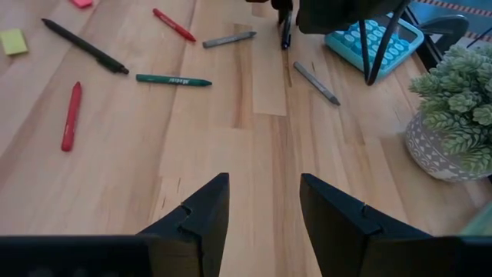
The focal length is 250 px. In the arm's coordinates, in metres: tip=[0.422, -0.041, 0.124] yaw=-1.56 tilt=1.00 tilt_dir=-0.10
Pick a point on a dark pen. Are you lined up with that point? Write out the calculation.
Dark pen: at (104, 60)
Spot straight below the gripper: (233, 250)
Offset right in the picture ~ -0.161 m
Offset up in the picture ~ 0.202 m
Picture right, in the arm's axes = (cos(yaw), sin(yaw)) = (cos(-1.56), sin(-1.56)) = (0.011, -1.000)
Picture up, in the arm's axes = (-sin(yaw), cos(yaw)) = (1.000, 0.011)
Move = offset right * picture right + offset up * picture up = -0.161 * (0.011, -1.000) + 0.202 * (1.000, 0.011) = (0.200, 0.163) m
Target = tip + move = (0.422, -0.041) + (0.200, 0.163) = (0.622, 0.122) m
Length of the move = sqrt(0.200**2 + 0.163**2) = 0.258 m
Lined up (within 0.02 m)? 0.258 >= 0.02, so no
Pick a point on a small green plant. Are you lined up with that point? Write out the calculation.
Small green plant: at (453, 88)
Spot straight below the gripper: (233, 250)
Offset right in the picture ~ 0.192 m
Offset up in the picture ~ 0.126 m
Picture right, in the arm's axes = (cos(yaw), sin(yaw)) = (cos(-1.56), sin(-1.56)) = (0.011, -1.000)
Picture up, in the arm's axes = (-sin(yaw), cos(yaw)) = (1.000, 0.011)
Move = offset right * picture right + offset up * picture up = 0.192 * (0.011, -1.000) + 0.126 * (1.000, 0.011) = (0.128, -0.191) m
Target = tip + move = (0.422, -0.041) + (0.128, -0.191) = (0.550, -0.232) m
Length of the move = sqrt(0.128**2 + (-0.191)**2) = 0.230 m
Lined up (within 0.02 m)? 0.230 >= 0.02, so no
